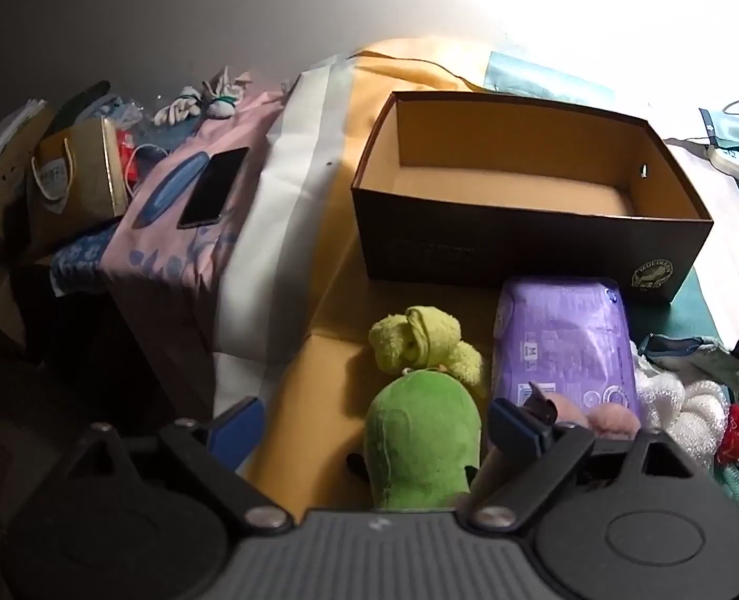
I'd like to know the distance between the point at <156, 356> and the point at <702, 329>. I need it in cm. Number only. 74.6
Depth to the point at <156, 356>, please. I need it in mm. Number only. 571
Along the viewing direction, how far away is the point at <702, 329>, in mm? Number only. 290
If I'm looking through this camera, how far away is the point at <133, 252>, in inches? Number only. 20.1
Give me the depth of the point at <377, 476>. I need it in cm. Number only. 22.0
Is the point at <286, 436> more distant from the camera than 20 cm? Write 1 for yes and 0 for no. 1
